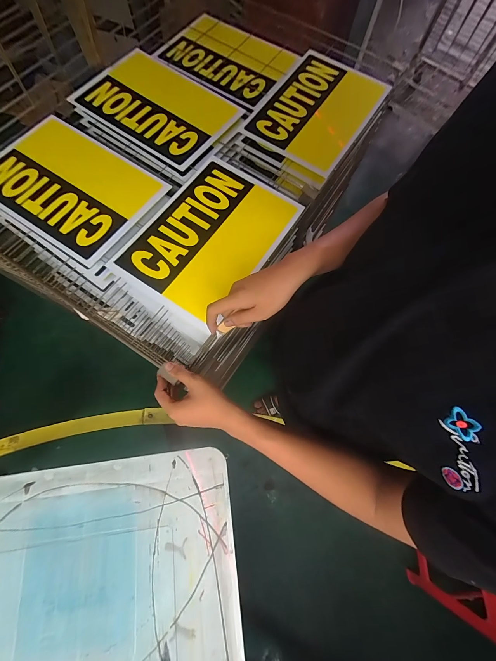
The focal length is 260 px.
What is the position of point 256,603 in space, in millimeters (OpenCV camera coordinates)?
(42, 1373, 1296)

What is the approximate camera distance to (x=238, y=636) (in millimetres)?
480

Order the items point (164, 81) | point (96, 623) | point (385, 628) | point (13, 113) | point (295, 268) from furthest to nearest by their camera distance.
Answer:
1. point (385, 628)
2. point (164, 81)
3. point (13, 113)
4. point (96, 623)
5. point (295, 268)

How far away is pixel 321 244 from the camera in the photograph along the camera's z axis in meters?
0.40

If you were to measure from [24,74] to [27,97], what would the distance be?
0.04 metres

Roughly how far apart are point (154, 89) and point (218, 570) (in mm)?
1151

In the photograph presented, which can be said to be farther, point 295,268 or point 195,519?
point 195,519

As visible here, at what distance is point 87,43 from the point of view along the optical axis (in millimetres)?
593

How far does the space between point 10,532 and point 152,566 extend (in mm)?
291

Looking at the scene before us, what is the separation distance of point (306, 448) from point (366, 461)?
0.08 metres

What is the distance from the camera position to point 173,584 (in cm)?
49.7

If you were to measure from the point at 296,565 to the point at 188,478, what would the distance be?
4.537 feet

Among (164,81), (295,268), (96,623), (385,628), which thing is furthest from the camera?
(385,628)

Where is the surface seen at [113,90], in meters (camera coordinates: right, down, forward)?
(-0.332, -0.591, 0.633)

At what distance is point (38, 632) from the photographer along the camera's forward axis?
47.0 centimetres

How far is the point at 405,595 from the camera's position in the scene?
1.30m

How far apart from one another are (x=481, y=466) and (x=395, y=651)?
5.773 ft

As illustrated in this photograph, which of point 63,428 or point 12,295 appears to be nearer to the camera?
point 63,428

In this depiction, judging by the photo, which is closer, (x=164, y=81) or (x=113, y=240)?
(x=113, y=240)

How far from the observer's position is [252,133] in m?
0.64

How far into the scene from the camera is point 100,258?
19.94 inches

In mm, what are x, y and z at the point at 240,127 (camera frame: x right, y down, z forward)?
(-20, -505, 639)

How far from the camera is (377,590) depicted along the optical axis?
1.34 m
